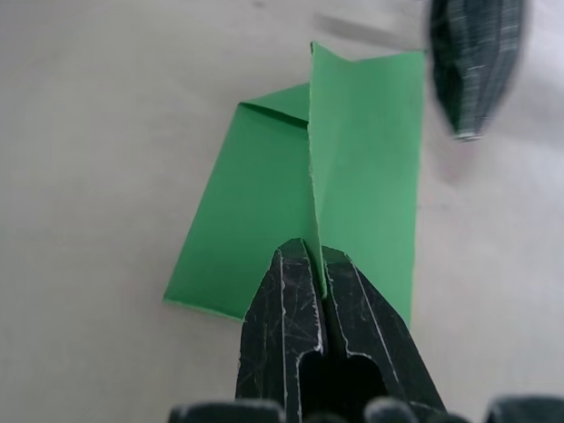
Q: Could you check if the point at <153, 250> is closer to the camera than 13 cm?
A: Yes.
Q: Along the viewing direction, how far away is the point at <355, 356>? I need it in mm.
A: Roughly 57 mm.
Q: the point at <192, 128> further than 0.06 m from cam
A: Yes.
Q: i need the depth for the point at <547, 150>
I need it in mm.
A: Roughly 164 mm.
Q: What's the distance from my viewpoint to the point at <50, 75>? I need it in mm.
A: Roughly 118 mm.
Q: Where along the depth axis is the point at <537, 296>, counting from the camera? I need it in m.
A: Roughly 0.125 m.
